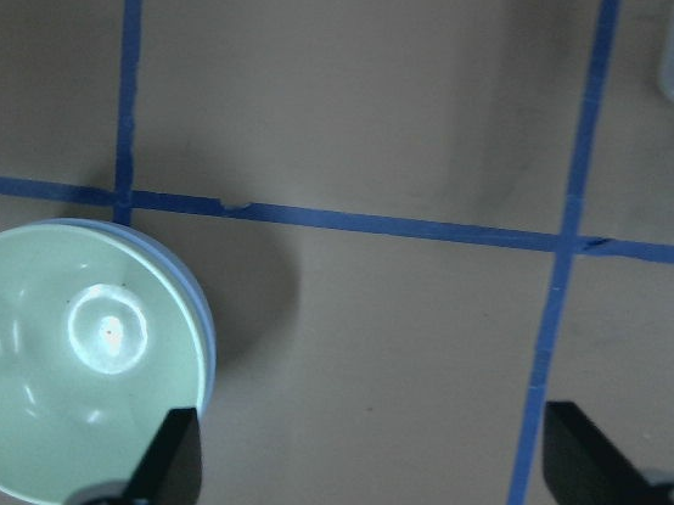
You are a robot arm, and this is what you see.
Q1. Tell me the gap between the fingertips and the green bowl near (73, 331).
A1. The fingertips are 0.219 m from the green bowl near (73, 331).

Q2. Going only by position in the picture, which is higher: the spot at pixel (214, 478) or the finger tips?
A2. In the picture, the finger tips appear higher than the spot at pixel (214, 478).

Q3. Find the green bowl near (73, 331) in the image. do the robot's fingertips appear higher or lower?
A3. In the image, the robot's fingertips appear lower than the green bowl near (73, 331).

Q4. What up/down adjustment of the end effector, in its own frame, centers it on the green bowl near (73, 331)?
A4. In the gripper's frame, the vertical correction needed to align with the green bowl near (73, 331) is 0.026 m down.

